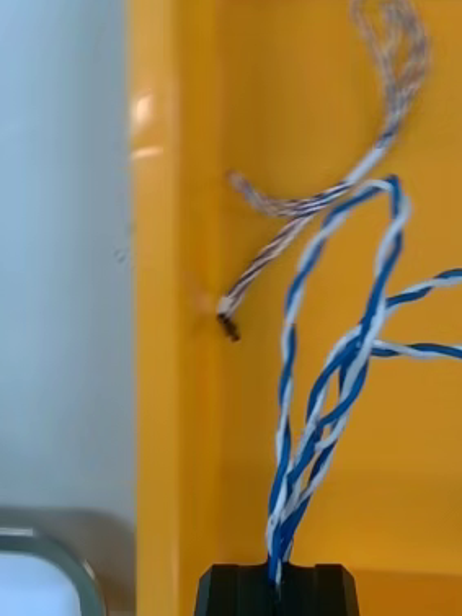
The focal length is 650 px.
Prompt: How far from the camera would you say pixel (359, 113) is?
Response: 10.7in

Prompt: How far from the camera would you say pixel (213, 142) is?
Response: 11.0in

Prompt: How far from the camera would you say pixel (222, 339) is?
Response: 11.8in

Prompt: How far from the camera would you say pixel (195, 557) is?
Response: 10.7in

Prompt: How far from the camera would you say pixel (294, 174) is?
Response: 11.1in

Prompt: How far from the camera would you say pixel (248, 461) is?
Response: 12.2in

